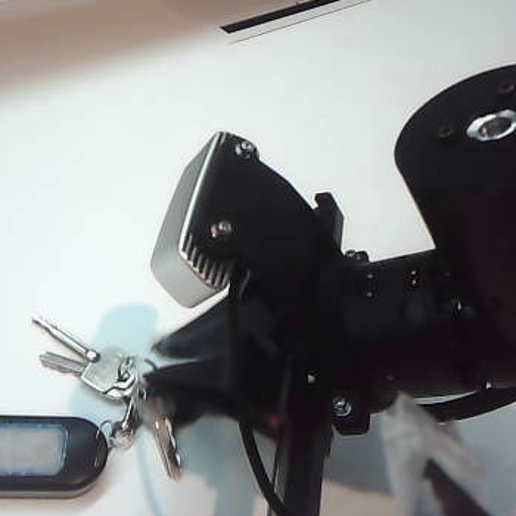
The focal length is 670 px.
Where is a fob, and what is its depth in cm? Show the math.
Location: (2, 457)
Edge pixels: (28, 416), (28, 496)
Apparent span = 496 - 416 = 80 px
True span ~ 3.4 cm
Distance from the camera = focal length * true span / apparent span = 670 * 3.4 / 80 = 28.5 cm
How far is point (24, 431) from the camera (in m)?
0.302
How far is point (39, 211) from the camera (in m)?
0.424
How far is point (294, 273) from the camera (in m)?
0.258
